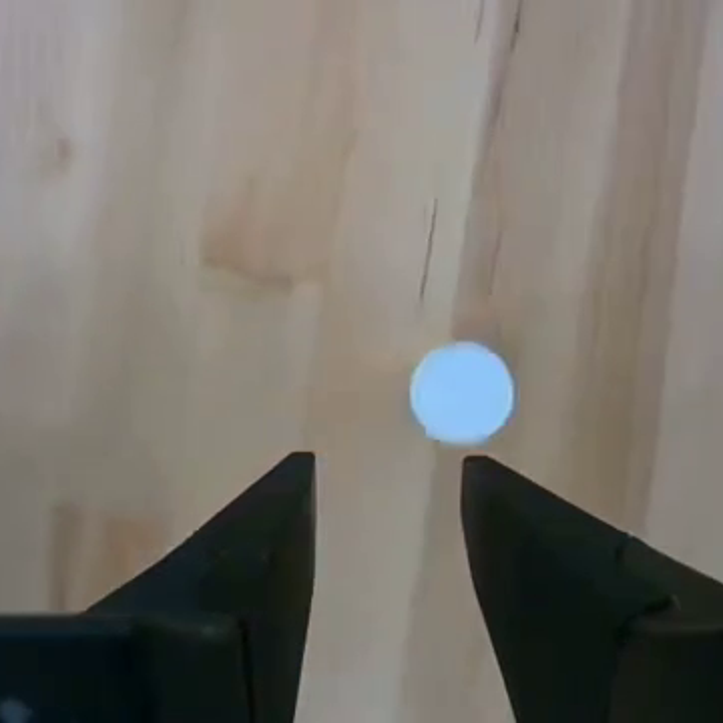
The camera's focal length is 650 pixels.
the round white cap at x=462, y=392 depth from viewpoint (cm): 16.9
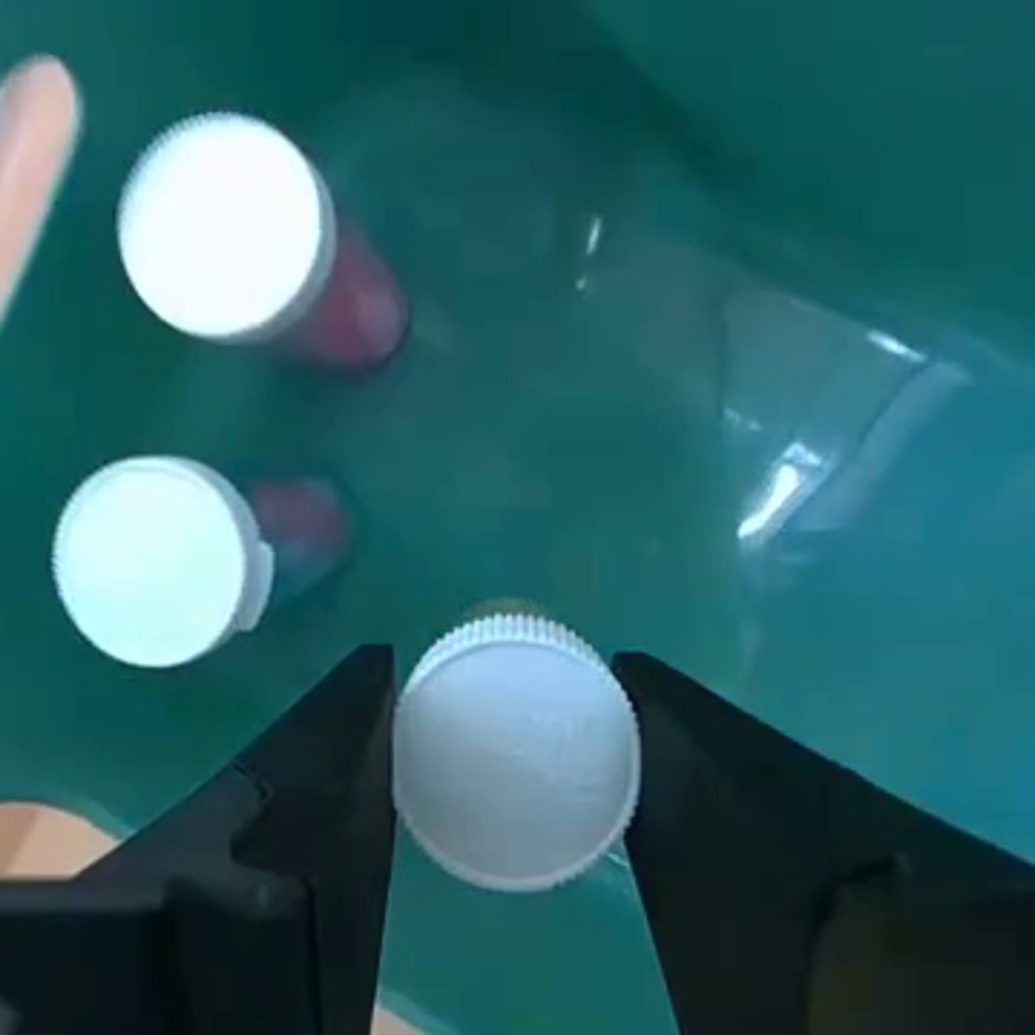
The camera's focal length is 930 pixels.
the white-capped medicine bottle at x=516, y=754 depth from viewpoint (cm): 9.7
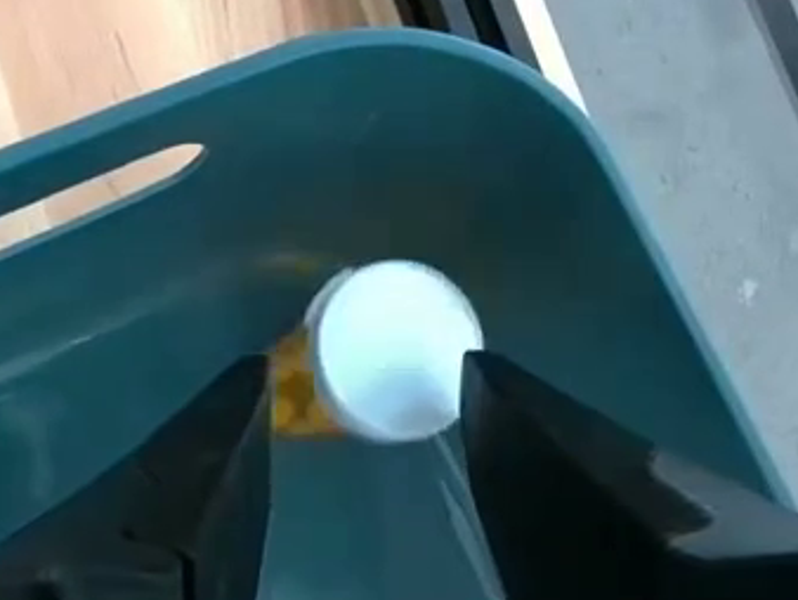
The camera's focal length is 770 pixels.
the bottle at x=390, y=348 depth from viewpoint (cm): 11.0
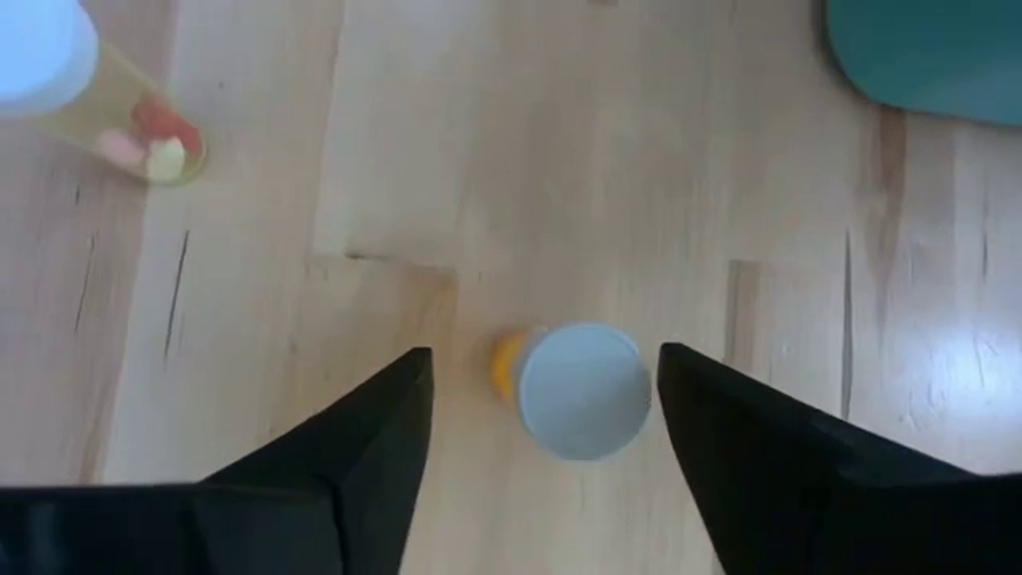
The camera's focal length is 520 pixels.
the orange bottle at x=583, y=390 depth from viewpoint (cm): 9.4
